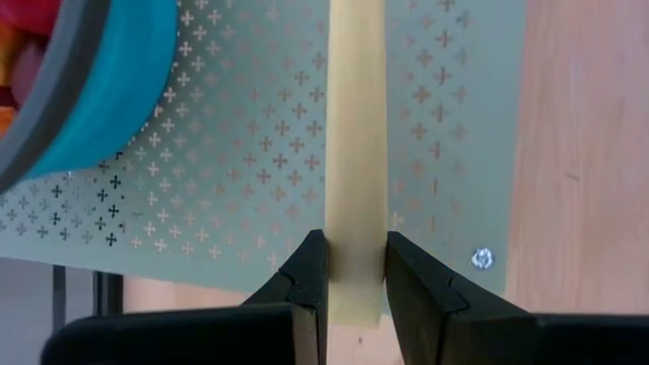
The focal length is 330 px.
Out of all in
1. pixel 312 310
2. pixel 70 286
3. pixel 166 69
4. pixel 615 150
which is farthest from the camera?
pixel 70 286

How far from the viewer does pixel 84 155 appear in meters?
0.14

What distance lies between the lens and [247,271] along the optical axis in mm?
159

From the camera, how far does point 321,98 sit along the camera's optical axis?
5.90 inches

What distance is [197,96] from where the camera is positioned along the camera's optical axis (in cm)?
16.4

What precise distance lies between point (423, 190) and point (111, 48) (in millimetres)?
126

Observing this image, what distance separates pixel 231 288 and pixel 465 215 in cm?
11.4

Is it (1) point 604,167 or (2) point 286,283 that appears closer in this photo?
(2) point 286,283

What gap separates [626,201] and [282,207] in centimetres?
27.4

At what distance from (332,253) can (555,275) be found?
0.834 feet

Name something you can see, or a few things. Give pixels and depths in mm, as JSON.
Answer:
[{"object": "bowl", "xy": [101, 81], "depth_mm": 109}]

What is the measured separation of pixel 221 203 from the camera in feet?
0.53

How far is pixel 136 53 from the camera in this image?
125 mm

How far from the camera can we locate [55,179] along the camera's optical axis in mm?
185

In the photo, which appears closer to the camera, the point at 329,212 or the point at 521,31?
the point at 329,212

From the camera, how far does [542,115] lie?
0.27m

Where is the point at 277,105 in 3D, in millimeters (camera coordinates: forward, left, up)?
(155, 23, 38)

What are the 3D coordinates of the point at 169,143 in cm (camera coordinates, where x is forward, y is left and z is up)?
(16.7, 8.0, 2.2)
